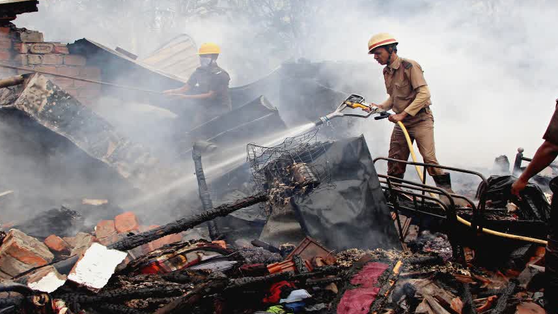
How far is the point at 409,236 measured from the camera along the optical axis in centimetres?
547

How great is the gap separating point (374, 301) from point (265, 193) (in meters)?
1.56

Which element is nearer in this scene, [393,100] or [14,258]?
[14,258]

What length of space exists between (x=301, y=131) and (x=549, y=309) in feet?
17.7

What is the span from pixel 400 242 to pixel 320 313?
1452mm

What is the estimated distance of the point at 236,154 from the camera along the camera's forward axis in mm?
7969

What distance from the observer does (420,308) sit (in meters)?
3.54

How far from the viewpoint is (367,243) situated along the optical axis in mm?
4742

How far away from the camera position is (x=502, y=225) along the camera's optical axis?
4551 mm

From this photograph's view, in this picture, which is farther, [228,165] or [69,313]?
[228,165]

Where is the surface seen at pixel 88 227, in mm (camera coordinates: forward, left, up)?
(6337, 2539, -928)

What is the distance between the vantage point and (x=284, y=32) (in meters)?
19.4

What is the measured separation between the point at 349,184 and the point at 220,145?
3677 millimetres

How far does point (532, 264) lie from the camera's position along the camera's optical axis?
450 cm

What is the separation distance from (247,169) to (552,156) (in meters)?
4.60

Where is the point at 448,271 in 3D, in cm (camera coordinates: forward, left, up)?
(438, -152, -103)

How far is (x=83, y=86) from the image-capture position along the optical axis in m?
8.63

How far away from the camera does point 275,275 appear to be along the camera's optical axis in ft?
12.5

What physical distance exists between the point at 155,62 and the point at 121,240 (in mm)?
8723

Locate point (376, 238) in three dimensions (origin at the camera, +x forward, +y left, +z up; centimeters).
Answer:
(475, -95, -80)

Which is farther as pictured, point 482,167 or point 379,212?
point 482,167

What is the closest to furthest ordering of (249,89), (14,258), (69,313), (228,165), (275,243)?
(69,313), (14,258), (275,243), (228,165), (249,89)

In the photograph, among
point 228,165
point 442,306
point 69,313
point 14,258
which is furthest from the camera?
point 228,165
